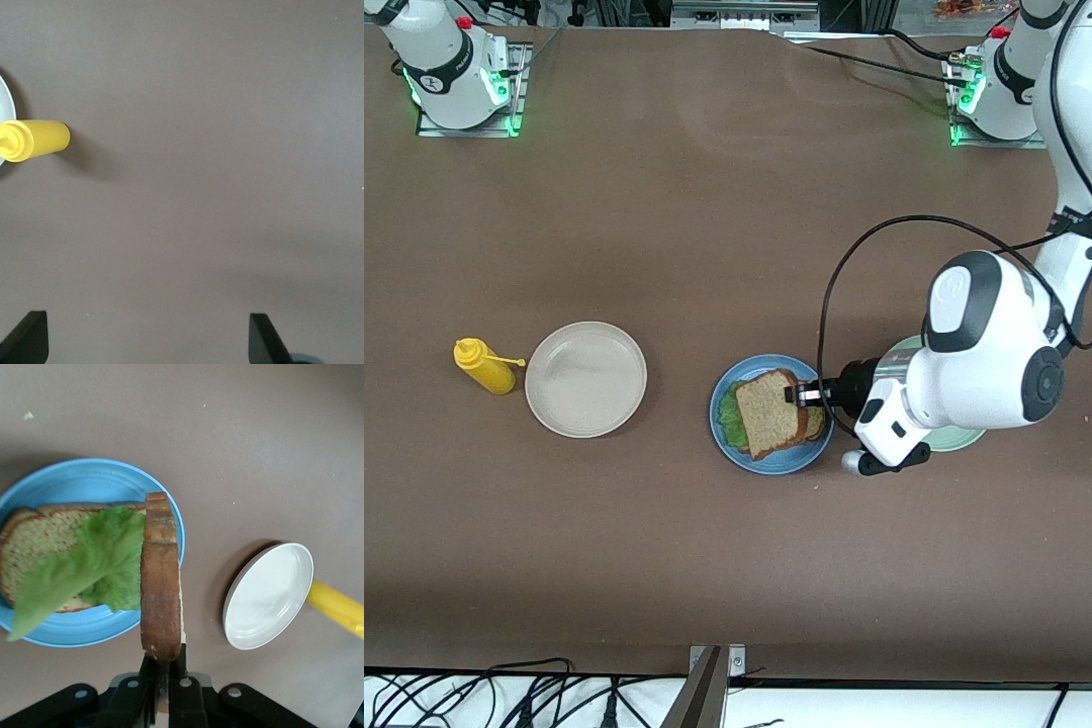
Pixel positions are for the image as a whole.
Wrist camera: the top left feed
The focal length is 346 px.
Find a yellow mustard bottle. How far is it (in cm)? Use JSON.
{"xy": [34, 138], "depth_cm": 39.3}
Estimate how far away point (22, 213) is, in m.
0.547
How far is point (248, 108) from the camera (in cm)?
50.5
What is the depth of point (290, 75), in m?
0.495
